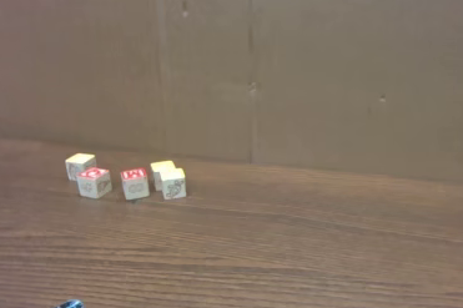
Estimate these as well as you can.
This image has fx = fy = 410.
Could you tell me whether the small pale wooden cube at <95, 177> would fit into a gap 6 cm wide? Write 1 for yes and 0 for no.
1
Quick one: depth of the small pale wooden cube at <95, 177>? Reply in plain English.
Measured from the camera, the small pale wooden cube at <95, 177> is 52.8 cm away.
